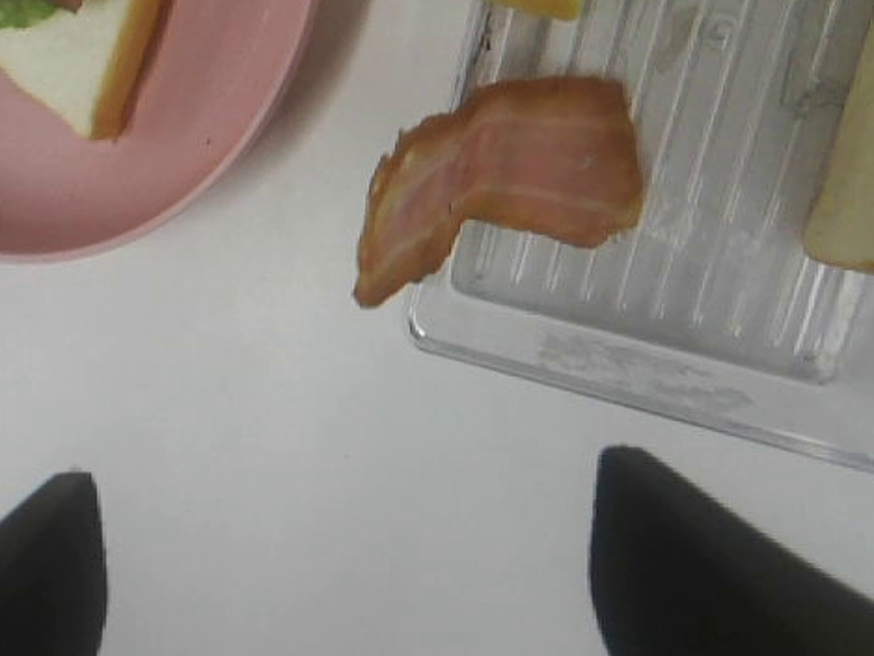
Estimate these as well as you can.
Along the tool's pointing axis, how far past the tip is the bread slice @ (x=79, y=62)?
Looks like 200 mm.

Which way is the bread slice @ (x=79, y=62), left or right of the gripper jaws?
Easy: left.

